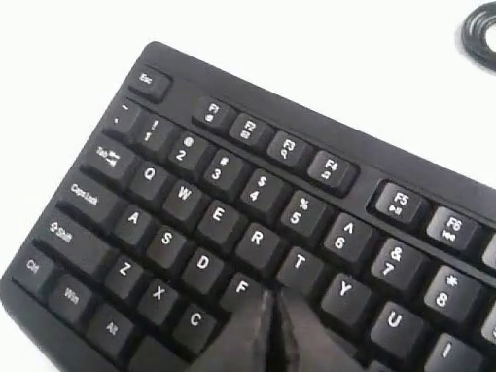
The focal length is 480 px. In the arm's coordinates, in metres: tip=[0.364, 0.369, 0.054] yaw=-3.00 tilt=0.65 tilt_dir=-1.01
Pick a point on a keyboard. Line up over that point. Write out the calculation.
Keyboard: at (211, 192)
Spot straight below the gripper: (311, 343)
Error right in the picture ~ -0.043 m
Error up in the picture ~ 0.059 m
Picture right, in the arm's axes = (cos(yaw), sin(yaw)) = (cos(-3.00), sin(-3.00)) = (-0.990, -0.141)
Picture up, in the arm's axes = (-sin(yaw), cos(yaw)) = (0.141, -0.990)
Move = error right * picture right + error up * picture up = -0.043 * (-0.990, -0.141) + 0.059 * (0.141, -0.990) = (0.051, -0.052) m
New position = tip + move = (0.364, 0.369) + (0.051, -0.052) = (0.415, 0.317) m
Length of the move = sqrt(0.051**2 + (-0.052)**2) = 0.073 m
Lined up before the move (within 0.02 m)? 0.073 >= 0.02, so no
